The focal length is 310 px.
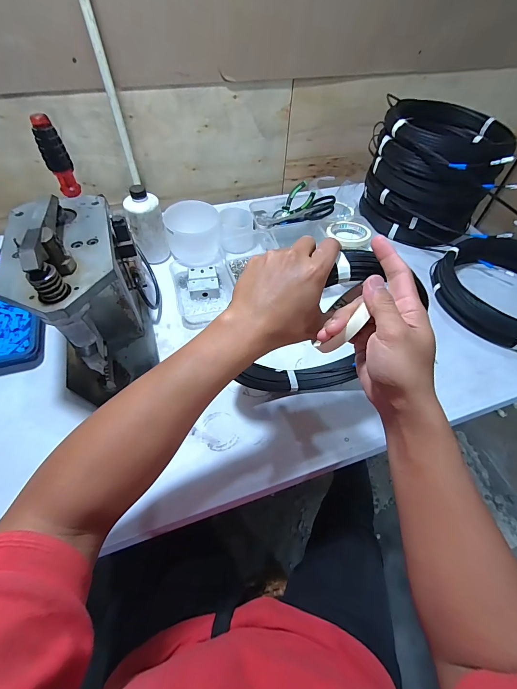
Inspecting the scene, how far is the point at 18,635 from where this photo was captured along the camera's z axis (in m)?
0.190

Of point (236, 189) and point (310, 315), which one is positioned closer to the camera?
point (310, 315)

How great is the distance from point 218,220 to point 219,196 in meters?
0.366

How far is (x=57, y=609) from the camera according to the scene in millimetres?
213

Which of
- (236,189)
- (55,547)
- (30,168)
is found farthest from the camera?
(236,189)

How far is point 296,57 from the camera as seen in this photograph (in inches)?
29.81

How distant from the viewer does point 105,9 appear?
59.9cm

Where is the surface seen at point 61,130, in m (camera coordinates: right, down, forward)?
(-0.466, -0.507, 0.724)

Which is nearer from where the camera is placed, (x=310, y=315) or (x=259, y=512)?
(x=310, y=315)

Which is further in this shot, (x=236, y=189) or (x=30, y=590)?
(x=236, y=189)

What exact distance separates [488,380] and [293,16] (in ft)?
2.917

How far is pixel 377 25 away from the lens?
2.485 ft

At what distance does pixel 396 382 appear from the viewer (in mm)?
257

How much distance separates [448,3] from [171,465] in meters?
1.241

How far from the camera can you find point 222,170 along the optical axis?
3.045 feet

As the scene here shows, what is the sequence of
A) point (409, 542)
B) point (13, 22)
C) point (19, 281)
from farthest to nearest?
point (13, 22), point (19, 281), point (409, 542)

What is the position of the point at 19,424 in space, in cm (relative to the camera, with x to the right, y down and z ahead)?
(-37.6, 12.6, 48.8)

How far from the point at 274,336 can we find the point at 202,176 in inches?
32.19

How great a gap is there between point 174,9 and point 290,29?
0.858ft

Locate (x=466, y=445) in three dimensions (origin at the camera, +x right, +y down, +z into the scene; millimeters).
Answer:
(814, 394, 1208)

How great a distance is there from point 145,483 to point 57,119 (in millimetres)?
852

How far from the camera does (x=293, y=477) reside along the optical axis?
0.457m

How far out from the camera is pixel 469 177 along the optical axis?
0.600m
